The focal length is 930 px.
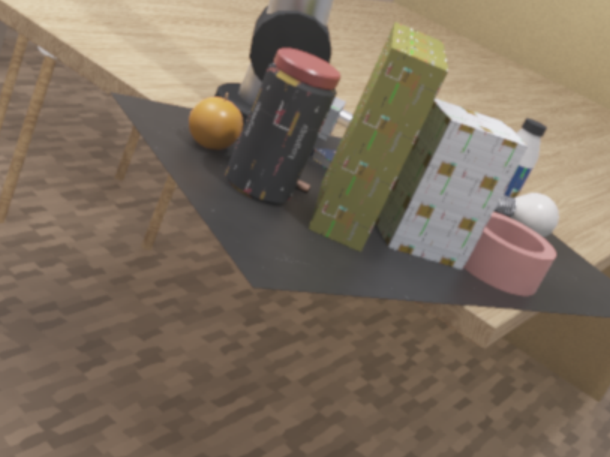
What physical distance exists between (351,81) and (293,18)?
1.846ft

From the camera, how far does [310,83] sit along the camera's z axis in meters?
0.93

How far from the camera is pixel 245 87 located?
116.0 centimetres

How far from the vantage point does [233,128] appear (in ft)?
3.41

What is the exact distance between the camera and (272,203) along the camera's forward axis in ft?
3.24

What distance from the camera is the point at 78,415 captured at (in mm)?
1688

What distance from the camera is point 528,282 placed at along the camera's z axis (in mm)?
1045

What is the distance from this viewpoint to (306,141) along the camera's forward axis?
0.96 meters

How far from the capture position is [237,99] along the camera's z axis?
1153mm

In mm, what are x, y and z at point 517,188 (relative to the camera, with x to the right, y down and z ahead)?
(278, -54, 1246)

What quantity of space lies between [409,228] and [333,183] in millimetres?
111

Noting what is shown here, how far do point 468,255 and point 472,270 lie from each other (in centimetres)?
2.0

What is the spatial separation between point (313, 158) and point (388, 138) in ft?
0.86

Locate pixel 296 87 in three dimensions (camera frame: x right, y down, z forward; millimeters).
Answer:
(-9, -141, 928)

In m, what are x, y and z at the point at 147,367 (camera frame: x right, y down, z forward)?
(-0.322, 0.285, 1.905)

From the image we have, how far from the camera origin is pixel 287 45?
1.10 meters

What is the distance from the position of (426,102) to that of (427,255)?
193 mm
